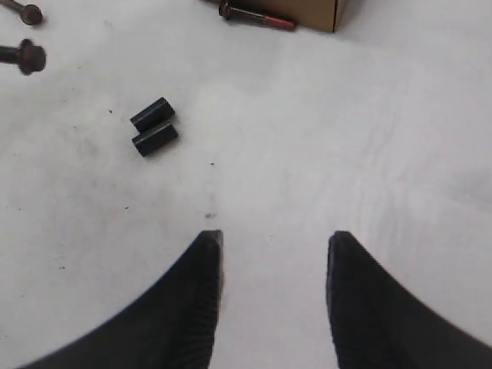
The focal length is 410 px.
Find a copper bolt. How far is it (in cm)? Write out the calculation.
Position in the image: (230, 11)
Edges: (218, 7), (290, 30)
Span in pixels = √((290 - 218)² + (30 - 7)²) = 76 px
Actual span ≈ 7.1 cm
Distance from the camera = focal length · actual span / span in pixels = 410 · 7.1 / 76 = 38.3 cm
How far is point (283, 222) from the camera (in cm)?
31.9
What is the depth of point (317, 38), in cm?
39.3
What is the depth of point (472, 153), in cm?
33.4
